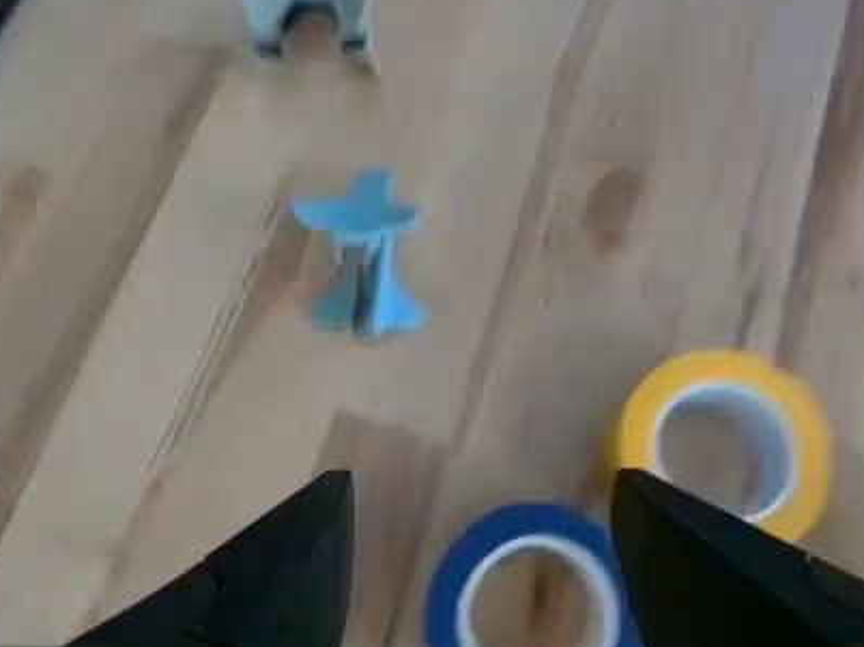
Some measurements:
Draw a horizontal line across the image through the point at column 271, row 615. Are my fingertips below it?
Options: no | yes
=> no
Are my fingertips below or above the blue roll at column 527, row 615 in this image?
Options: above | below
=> above
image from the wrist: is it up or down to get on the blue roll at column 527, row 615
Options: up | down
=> down
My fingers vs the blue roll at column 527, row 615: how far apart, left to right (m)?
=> 0.020 metres to the right
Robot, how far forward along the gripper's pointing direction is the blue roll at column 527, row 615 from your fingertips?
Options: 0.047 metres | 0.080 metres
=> 0.080 metres
